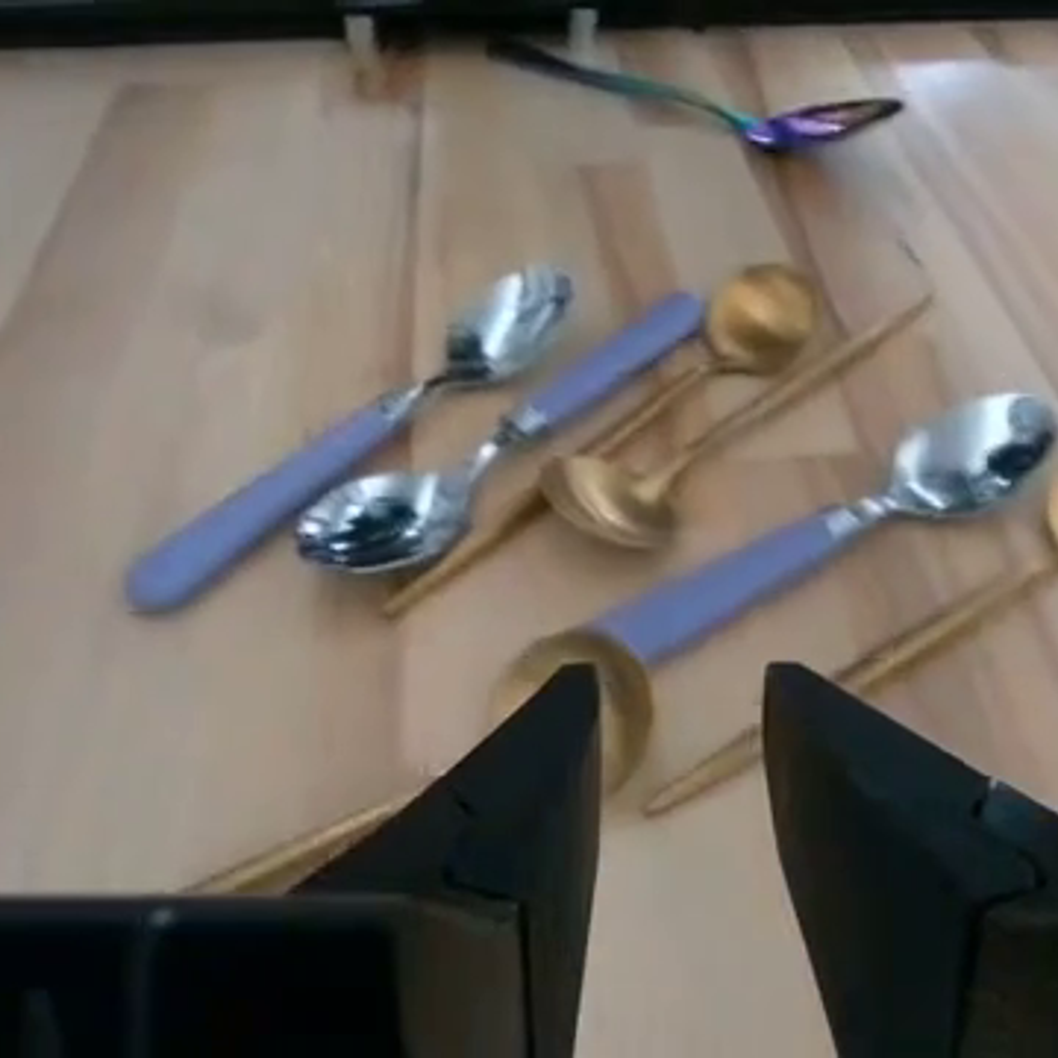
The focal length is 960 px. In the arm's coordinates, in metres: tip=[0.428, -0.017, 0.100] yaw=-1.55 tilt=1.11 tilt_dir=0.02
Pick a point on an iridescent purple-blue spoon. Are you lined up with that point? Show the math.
Iridescent purple-blue spoon: pixel (803, 127)
Going straight down, the gripper lands at: (649, 993)
Error right in the picture ~ 0.070 m
Error up in the picture ~ 0.329 m
Picture right, in the arm's axes = (cos(yaw), sin(yaw)) = (cos(-1.55), sin(-1.55)) = (0.021, -1.000)
Picture up, in the arm's axes = (-sin(yaw), cos(yaw)) = (1.000, 0.021)
Move = error right * picture right + error up * picture up = 0.070 * (0.021, -1.000) + 0.329 * (1.000, 0.021) = (0.330, -0.063) m
Goal = tip + move = (0.428, -0.017) + (0.330, -0.063) = (0.758, -0.080) m
Length of the move = sqrt(0.330**2 + (-0.063)**2) = 0.336 m
Lined up (within 0.02 m)? 0.336 >= 0.02, so no
